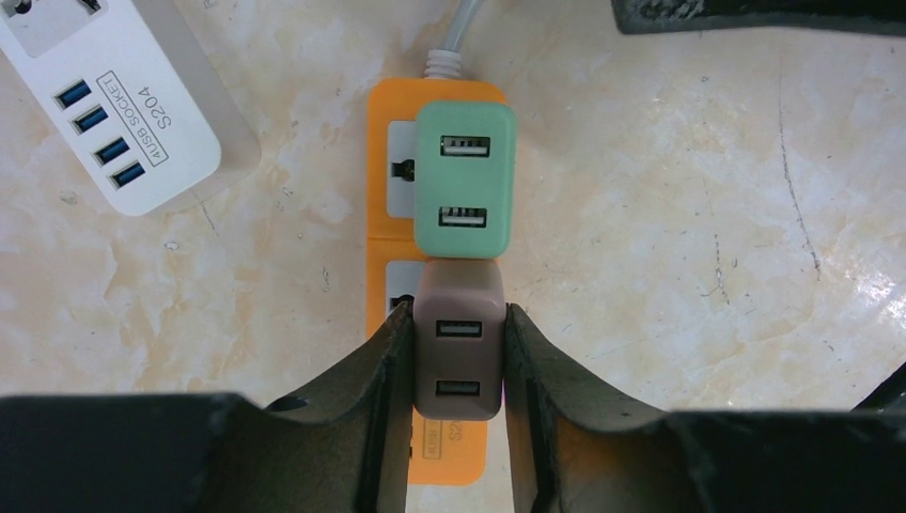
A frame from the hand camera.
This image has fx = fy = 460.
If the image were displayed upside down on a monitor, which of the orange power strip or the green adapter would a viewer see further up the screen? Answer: the orange power strip
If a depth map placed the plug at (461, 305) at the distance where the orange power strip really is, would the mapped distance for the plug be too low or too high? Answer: too high
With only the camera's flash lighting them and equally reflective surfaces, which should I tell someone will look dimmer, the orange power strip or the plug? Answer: the orange power strip
